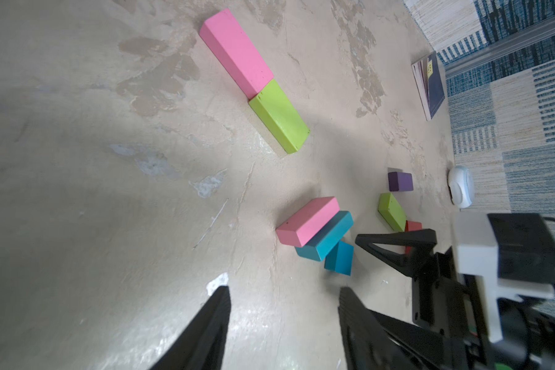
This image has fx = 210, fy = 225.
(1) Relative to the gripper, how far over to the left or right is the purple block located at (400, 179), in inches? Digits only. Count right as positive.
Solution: 7.0
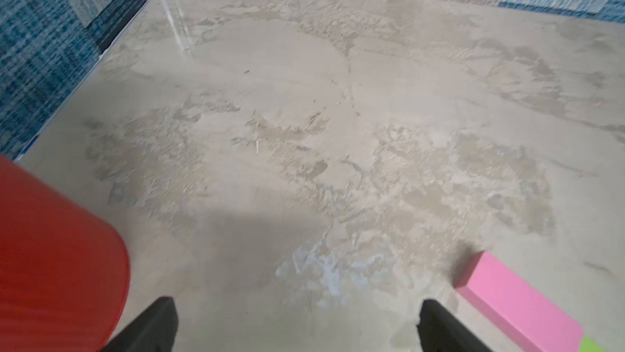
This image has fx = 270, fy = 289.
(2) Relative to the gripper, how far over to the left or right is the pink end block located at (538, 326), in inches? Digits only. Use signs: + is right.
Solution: 5.1
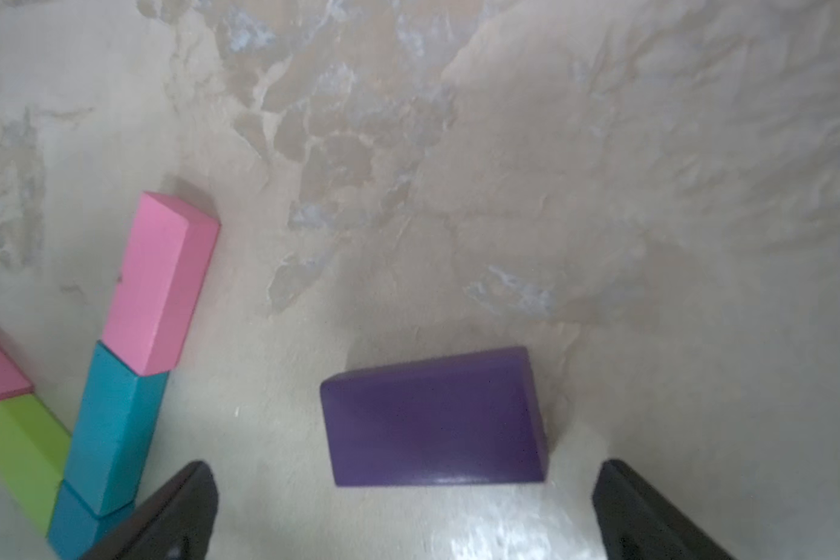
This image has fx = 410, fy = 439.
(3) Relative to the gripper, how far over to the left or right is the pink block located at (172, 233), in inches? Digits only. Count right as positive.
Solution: -3.4
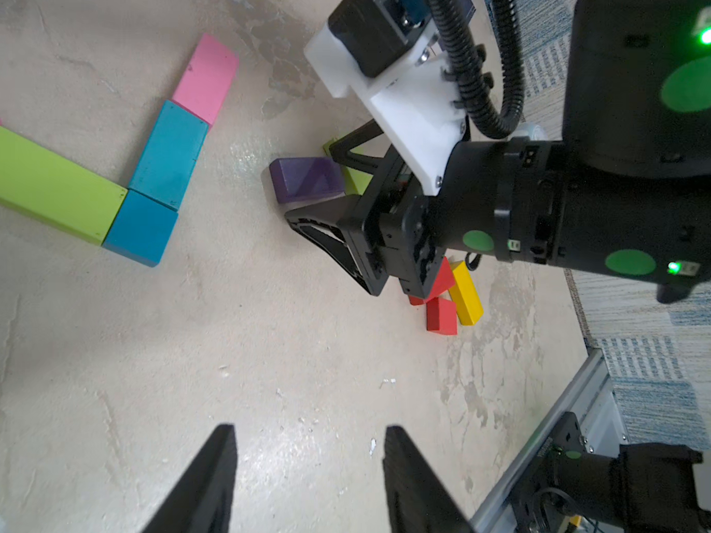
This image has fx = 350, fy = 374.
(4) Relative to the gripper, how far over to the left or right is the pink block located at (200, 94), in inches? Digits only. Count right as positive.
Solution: -2.9
